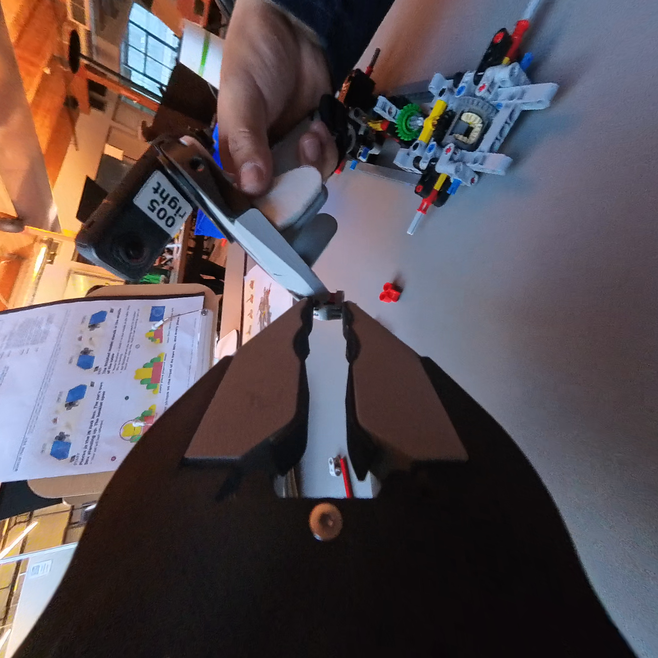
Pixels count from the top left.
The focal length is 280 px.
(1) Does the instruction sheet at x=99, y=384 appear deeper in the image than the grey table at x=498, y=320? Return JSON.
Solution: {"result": true}
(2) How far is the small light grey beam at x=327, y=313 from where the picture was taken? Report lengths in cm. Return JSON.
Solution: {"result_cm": 14.6}
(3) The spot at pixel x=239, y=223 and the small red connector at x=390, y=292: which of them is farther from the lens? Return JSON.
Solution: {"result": "small red connector at x=390, y=292"}
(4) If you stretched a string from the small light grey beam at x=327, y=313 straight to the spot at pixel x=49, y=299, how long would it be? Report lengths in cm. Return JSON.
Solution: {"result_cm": 701.0}
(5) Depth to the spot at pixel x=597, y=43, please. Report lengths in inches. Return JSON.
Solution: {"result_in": 5.3}
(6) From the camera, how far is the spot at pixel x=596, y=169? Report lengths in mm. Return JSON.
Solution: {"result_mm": 128}
